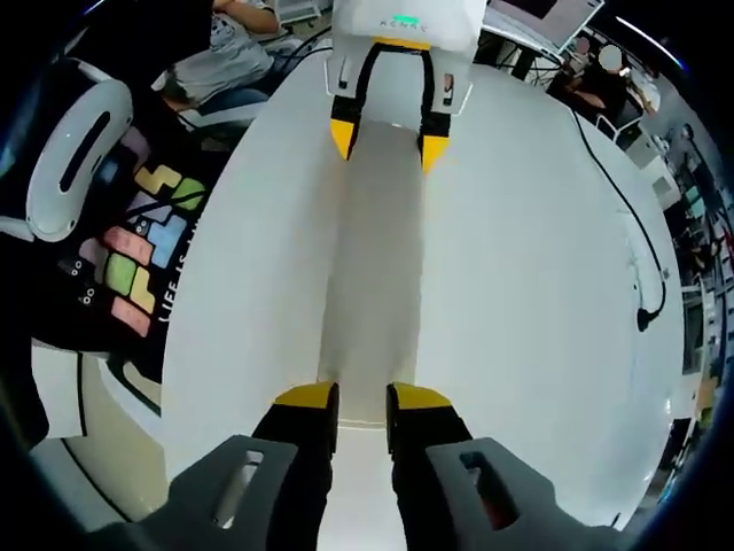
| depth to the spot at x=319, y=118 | 9.0 inches |
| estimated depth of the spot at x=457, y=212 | 7.7 inches |
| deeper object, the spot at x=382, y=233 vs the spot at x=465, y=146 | the spot at x=465, y=146 |
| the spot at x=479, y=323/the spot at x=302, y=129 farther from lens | the spot at x=302, y=129 |
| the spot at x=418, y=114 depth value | 9.4 inches |
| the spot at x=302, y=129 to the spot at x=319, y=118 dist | 1.0 inches |
